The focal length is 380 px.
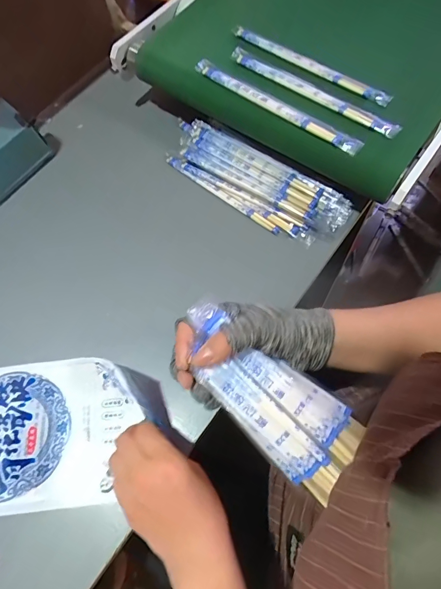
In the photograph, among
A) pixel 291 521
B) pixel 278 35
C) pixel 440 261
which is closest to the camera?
pixel 291 521

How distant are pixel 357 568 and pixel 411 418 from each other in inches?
3.86

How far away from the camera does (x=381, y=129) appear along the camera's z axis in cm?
42.4

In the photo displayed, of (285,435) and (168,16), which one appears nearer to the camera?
(285,435)

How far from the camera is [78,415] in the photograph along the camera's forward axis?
0.408m

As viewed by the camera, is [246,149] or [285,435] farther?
[246,149]

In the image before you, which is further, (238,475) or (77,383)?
(238,475)

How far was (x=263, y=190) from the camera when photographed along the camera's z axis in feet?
1.537

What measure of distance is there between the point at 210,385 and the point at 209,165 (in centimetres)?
30.0

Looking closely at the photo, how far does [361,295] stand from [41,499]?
2.986ft

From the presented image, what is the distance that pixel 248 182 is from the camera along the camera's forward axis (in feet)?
1.559

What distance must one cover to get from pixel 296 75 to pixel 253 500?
0.546 metres

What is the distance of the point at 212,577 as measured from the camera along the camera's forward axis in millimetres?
289

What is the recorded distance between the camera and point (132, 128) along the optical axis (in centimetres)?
55.0

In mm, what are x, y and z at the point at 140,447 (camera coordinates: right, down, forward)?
(-71, 135, 334)

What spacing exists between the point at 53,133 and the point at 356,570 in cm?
63.1

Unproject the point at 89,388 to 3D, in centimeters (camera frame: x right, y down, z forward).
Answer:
(-14.5, 10.4, 41.6)

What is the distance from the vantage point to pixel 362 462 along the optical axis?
0.251m

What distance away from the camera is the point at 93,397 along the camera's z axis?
412 mm

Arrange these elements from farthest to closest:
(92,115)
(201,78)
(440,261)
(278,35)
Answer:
(440,261) → (278,35) → (92,115) → (201,78)

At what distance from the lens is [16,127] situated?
1.592ft

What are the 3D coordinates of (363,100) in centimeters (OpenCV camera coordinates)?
(16.7, -22.5, 43.7)

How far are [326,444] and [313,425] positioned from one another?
20mm
